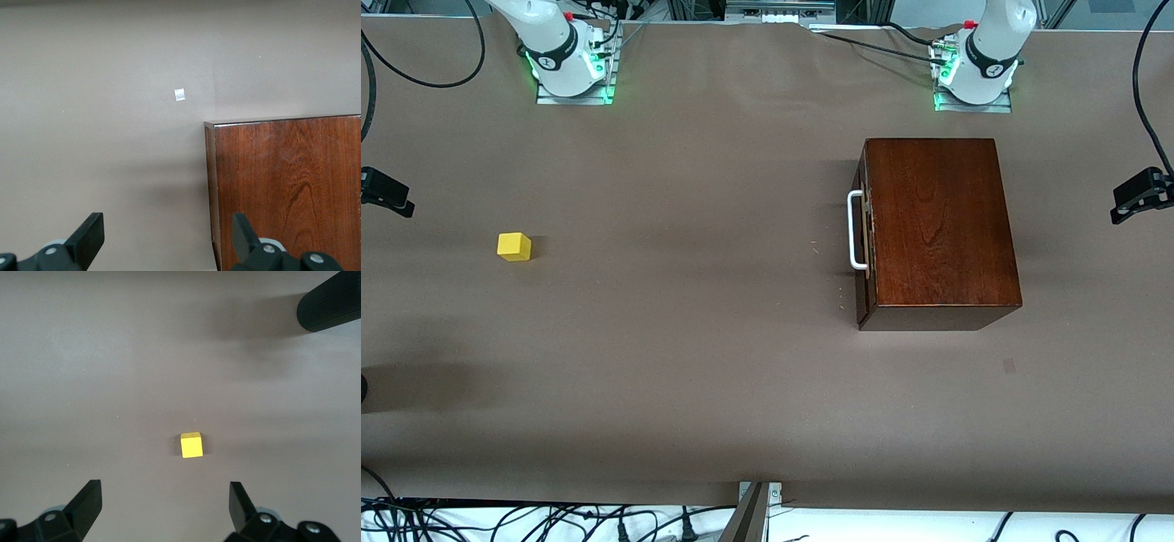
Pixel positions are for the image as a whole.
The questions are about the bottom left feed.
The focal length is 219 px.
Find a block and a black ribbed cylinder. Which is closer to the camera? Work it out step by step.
Block: pixel (191, 444), depth ≈ 52.5 cm
Black ribbed cylinder: pixel (329, 304), depth ≈ 40.4 cm
Depths: 40.4 < 52.5
Answer: black ribbed cylinder
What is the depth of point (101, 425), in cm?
57.2
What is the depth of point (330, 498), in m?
0.603
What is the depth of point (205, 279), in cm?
51.3
